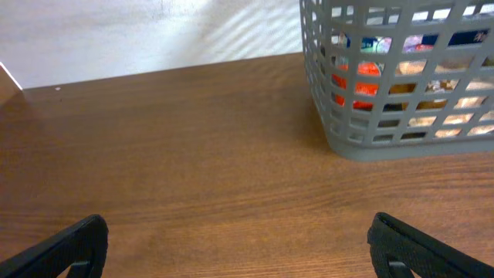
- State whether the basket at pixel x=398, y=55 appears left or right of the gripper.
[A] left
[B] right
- [B] right
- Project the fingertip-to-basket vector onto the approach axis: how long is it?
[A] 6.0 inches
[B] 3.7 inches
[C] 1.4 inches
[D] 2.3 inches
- [A] 6.0 inches
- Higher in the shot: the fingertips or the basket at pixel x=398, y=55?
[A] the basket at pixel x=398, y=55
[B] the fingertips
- [A] the basket at pixel x=398, y=55
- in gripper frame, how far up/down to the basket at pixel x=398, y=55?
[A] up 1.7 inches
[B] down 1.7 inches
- [A] up 1.7 inches
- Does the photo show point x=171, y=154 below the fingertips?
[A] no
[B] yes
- [A] no
